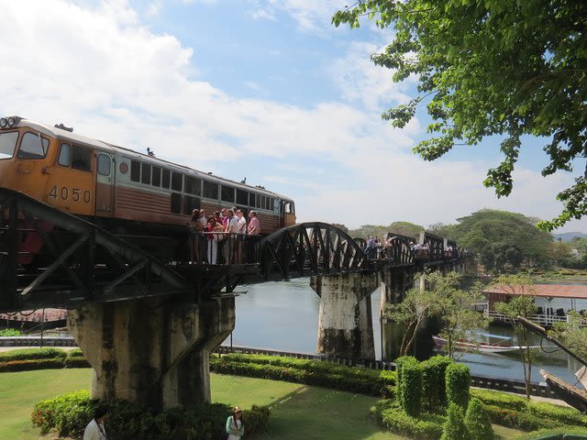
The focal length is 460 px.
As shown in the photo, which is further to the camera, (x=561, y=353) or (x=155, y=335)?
(x=561, y=353)

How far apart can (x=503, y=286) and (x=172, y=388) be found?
26599mm

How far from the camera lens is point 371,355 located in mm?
32829

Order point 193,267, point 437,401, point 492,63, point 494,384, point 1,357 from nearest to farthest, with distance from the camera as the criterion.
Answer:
1. point 492,63
2. point 193,267
3. point 437,401
4. point 494,384
5. point 1,357

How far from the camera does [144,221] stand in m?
14.9

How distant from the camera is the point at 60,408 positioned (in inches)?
603

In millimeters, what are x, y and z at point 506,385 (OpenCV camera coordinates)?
(10082, 7829, 21487)

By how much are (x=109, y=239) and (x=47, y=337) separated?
87.7ft

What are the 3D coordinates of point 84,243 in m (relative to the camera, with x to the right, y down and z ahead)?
(-4.52, 0.51, 10.04)

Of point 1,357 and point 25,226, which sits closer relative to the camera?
point 25,226

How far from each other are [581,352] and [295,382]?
13603 millimetres

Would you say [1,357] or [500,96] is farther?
[1,357]

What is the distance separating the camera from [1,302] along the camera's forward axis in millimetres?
8310

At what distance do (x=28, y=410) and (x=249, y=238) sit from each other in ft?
38.7

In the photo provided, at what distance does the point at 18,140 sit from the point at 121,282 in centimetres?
467

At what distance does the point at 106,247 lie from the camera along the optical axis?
1036 cm

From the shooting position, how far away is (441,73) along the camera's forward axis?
36.2 feet

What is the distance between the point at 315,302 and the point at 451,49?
63228mm

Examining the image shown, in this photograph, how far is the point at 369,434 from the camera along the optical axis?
621 inches

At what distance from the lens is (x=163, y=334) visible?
1463 cm

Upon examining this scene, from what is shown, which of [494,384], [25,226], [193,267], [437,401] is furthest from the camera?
[494,384]

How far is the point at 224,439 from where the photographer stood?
1395 centimetres

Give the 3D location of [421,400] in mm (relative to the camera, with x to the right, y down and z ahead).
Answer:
(4800, 6761, 17109)
